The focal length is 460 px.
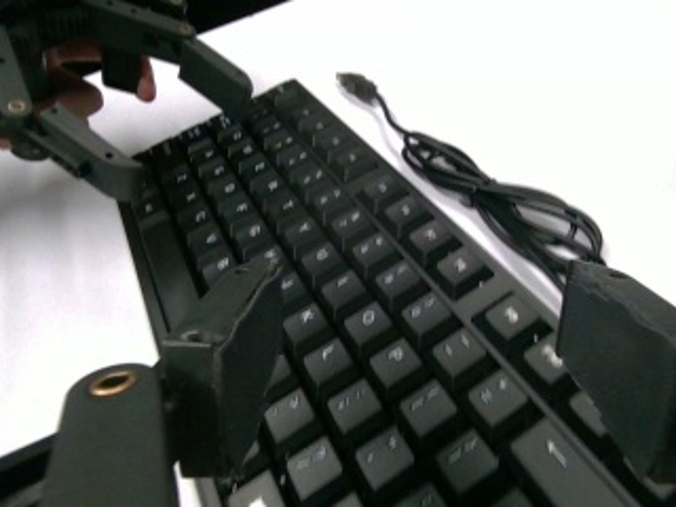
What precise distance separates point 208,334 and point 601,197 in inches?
7.88

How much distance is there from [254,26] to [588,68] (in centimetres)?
29.2

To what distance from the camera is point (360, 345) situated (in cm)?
16.0

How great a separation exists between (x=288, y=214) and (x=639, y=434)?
6.61 inches

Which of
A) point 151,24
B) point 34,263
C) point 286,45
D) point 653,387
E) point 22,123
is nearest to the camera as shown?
point 653,387

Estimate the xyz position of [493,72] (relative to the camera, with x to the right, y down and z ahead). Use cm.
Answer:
(10.2, -11.8, 29.2)

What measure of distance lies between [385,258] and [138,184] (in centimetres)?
11.1

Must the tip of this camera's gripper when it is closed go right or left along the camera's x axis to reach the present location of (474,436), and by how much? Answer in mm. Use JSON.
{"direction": "right", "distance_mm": 22}

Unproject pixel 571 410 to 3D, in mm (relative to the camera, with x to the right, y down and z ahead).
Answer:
(68, 46, 128)

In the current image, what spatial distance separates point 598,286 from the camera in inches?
3.20

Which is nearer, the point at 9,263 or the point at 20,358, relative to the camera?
the point at 20,358

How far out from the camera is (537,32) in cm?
31.4

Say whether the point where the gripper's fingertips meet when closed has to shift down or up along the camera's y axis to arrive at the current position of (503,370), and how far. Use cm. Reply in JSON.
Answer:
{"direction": "down", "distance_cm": 3.1}

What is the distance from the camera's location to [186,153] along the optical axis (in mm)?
274

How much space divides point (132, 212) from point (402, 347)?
17.1cm

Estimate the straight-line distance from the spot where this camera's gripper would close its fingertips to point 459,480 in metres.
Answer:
0.060

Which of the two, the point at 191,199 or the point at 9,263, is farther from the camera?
the point at 9,263

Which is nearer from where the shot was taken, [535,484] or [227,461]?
[227,461]

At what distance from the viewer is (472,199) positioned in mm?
212

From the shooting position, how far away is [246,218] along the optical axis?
220mm

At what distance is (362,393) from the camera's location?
148 mm

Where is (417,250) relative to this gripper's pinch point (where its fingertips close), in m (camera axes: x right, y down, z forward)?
(0.014, -0.008, 0.070)

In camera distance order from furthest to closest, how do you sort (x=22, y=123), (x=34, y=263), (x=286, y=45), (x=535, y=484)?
1. (x=286, y=45)
2. (x=34, y=263)
3. (x=22, y=123)
4. (x=535, y=484)

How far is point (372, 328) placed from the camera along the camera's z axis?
16.3 centimetres

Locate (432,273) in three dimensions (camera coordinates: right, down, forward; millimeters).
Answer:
(36, 8, 174)

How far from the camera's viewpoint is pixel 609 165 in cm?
21.6

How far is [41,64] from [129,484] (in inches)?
9.64
